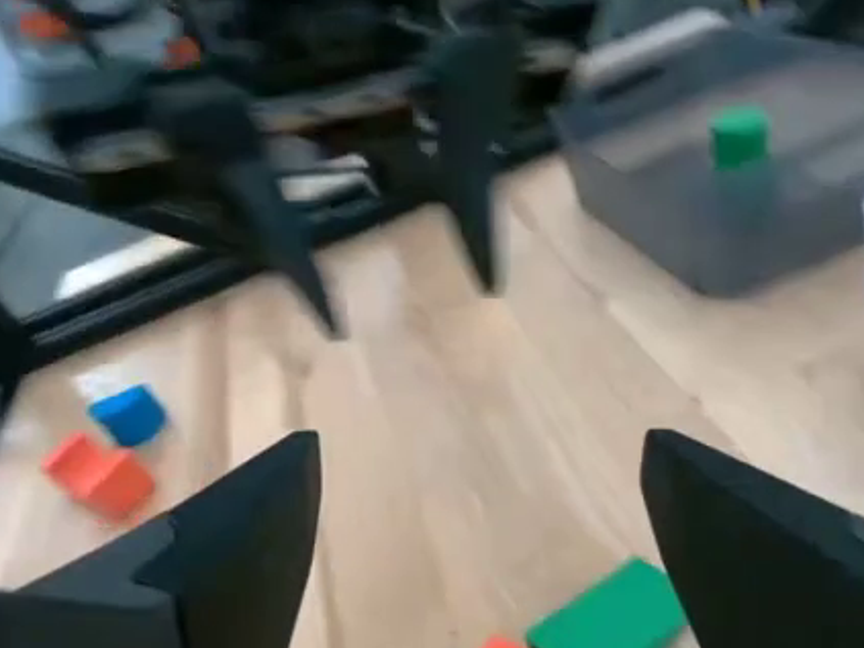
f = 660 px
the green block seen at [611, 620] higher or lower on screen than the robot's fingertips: lower
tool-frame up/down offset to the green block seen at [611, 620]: 4.5 inches down
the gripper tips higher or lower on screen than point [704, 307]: lower
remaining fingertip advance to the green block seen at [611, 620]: 3.3 inches
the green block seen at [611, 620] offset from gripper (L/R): 2.3 inches right
